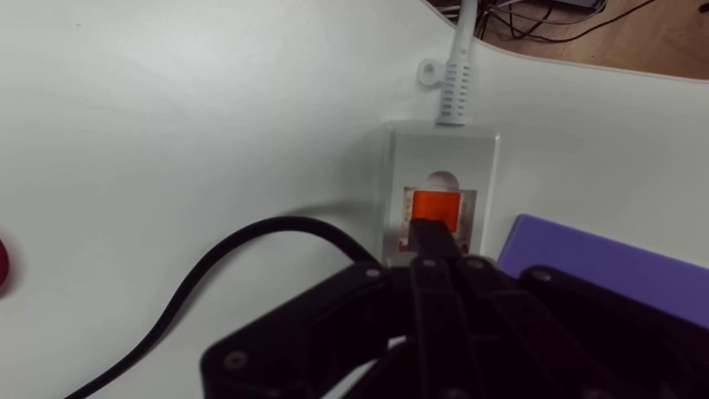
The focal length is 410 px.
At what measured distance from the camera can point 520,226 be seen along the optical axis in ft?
0.757

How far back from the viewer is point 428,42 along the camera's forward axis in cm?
20.0

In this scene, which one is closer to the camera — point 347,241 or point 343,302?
point 343,302

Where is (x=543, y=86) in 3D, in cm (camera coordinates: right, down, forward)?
(9.4, -5.9, 20.7)

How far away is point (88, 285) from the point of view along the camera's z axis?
24.2cm

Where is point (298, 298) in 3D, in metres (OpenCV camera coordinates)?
(-0.016, 0.026, 0.108)

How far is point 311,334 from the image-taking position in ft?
0.310

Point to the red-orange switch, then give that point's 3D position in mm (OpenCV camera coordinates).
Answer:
(437,204), at (36, 1, 186)

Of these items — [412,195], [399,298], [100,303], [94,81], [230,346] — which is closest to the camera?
[230,346]

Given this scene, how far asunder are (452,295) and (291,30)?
15.5cm

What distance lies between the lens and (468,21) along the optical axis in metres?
0.196

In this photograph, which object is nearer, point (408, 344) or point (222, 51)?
point (408, 344)

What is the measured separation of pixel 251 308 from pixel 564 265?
189 mm

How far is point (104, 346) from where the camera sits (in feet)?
0.835

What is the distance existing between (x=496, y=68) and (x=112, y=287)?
9.79 inches

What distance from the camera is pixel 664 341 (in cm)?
9.4

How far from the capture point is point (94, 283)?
0.241m

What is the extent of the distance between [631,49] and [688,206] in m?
0.829
